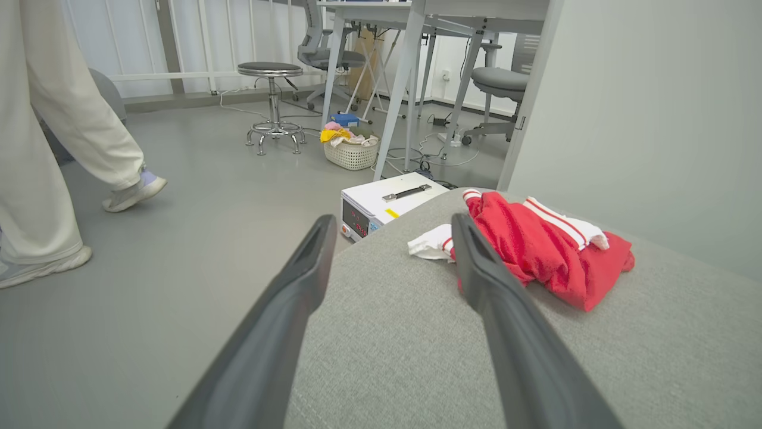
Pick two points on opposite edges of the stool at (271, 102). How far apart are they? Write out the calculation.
Actual span ≈ 39.7 cm
Opposite edges: (270, 62), (272, 137)
Apparent span = sqrt((272 - 270)^2 + (137 - 62)^2) = 75 px
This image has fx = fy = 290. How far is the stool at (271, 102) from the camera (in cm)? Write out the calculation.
Distance = focal length * actual span / apparent span = 290 * 39.7 / 75 = 153.5 cm
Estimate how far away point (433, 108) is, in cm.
302.2
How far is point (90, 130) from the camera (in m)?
0.793
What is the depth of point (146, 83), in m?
2.212
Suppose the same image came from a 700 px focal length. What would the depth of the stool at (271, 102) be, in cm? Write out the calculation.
Distance = focal length * actual span / apparent span = 700 * 39.7 / 75 = 370.5 cm
